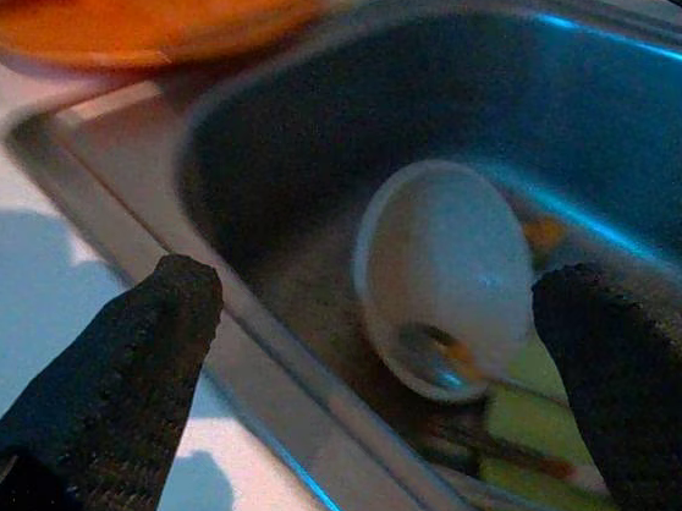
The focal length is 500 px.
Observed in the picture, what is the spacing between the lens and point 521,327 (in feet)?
1.213

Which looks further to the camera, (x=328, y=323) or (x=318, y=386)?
(x=328, y=323)

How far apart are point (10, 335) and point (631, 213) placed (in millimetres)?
443

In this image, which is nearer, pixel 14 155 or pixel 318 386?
pixel 318 386

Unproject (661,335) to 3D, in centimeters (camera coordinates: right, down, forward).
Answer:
(4.7, 1.2, 7.1)

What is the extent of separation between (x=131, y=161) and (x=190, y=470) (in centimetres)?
15.8

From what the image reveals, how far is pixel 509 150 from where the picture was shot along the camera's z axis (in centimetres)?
45.4

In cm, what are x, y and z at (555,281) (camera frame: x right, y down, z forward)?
(4.2, 0.5, 9.4)

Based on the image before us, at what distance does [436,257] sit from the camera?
1.179 ft

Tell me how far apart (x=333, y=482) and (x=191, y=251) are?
108 millimetres

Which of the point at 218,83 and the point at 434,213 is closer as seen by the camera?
the point at 218,83

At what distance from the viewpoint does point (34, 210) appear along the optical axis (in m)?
0.221

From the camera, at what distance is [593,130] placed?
0.401m

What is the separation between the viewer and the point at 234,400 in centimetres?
15.9

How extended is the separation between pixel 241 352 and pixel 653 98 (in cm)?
36.5

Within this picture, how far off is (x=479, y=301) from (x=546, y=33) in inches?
8.81

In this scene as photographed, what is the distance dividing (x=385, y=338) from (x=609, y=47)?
0.918 feet

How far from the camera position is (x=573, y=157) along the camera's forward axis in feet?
1.393

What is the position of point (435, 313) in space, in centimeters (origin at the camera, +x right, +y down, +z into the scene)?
(7.0, 4.3, 36.2)

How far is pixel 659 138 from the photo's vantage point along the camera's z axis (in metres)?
0.370

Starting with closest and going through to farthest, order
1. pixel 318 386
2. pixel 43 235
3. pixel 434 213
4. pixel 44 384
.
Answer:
1. pixel 44 384
2. pixel 318 386
3. pixel 43 235
4. pixel 434 213

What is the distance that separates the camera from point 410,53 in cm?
38.8

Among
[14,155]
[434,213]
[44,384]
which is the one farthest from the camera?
[434,213]
